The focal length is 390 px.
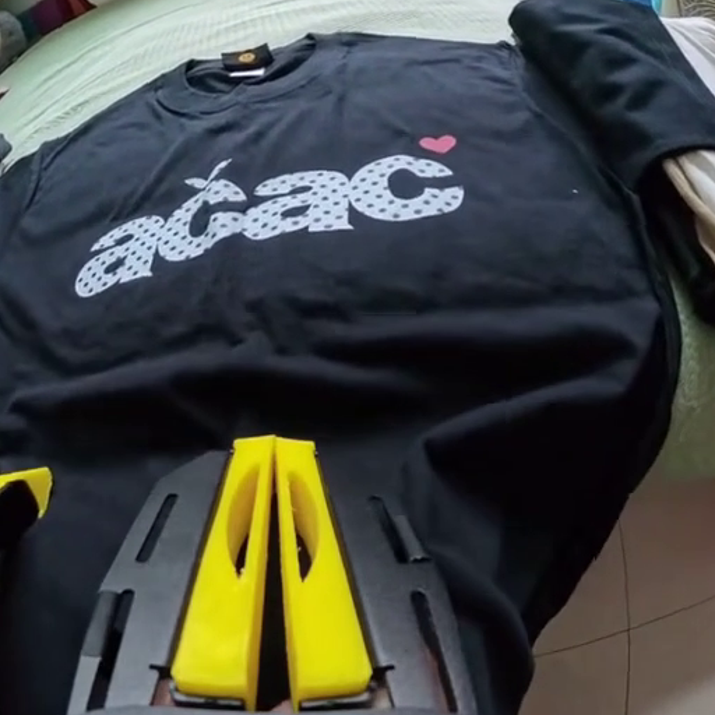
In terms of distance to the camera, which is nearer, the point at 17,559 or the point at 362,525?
the point at 362,525

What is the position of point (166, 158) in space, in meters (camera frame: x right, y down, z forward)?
(-0.141, -0.167, 0.275)

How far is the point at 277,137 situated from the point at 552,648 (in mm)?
700

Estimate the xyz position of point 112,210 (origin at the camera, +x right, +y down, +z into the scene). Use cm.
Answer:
(-17.8, -12.3, 25.6)

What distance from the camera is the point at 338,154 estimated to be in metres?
0.26

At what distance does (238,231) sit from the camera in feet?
0.75

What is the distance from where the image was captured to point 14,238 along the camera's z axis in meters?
0.25

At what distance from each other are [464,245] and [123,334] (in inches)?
7.70

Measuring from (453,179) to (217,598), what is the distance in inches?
9.85

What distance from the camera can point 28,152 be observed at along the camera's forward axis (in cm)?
32.7

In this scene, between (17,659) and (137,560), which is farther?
(17,659)

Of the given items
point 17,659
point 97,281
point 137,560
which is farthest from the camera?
point 97,281

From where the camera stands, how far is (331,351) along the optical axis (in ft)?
0.60

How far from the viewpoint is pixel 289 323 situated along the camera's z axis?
0.631ft

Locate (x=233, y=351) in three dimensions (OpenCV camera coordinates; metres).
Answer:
(-0.060, -0.005, 0.186)

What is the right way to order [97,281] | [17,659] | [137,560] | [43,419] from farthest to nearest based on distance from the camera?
[97,281], [43,419], [17,659], [137,560]

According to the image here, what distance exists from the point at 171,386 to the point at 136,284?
0.08m

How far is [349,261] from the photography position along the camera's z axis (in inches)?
8.18

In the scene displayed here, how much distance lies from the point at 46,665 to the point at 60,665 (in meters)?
0.01

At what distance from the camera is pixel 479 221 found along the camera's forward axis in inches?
8.52

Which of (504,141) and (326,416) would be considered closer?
(326,416)

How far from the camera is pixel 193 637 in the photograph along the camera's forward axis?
0.05 metres

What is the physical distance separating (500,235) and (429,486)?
0.464 ft
